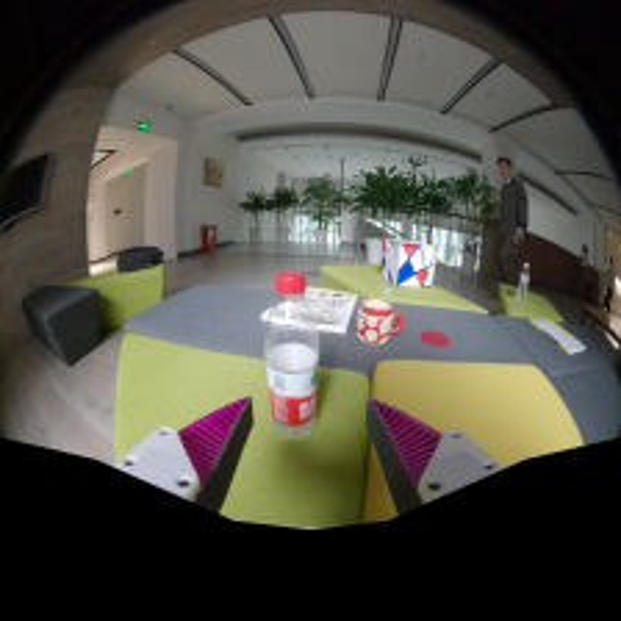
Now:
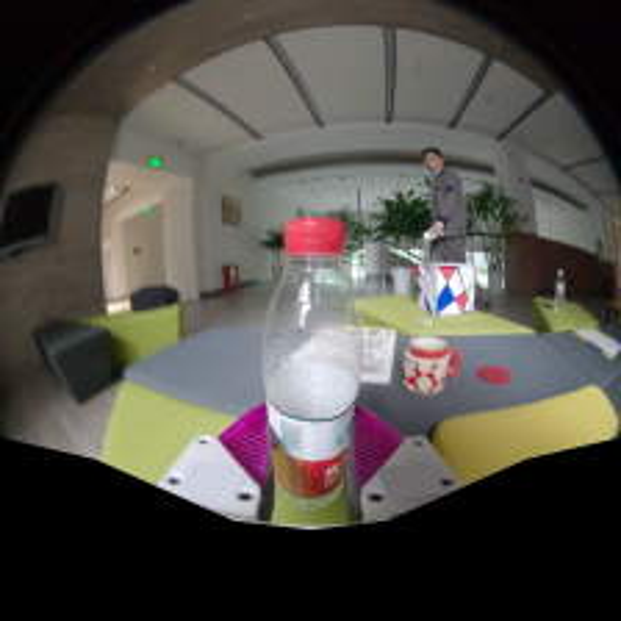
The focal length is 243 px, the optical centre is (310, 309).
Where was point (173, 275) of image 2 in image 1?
[153, 236]
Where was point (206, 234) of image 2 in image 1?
[187, 195]
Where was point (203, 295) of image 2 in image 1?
[181, 255]
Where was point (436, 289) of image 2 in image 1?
[398, 263]
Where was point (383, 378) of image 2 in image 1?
[341, 329]
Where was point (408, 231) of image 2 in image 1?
[386, 205]
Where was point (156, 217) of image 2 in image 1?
[139, 178]
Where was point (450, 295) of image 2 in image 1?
[411, 269]
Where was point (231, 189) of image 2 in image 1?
[215, 152]
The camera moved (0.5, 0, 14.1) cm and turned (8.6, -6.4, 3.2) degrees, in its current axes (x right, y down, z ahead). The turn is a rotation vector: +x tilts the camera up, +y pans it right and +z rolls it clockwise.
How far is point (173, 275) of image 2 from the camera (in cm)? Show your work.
In image 1: (153, 236)
Lens distortion: too large to triangulate
Depth ~ 442.2 cm
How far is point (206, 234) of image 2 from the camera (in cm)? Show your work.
In image 1: (187, 195)
Lens distortion: too large to triangulate
Depth ~ 450.7 cm
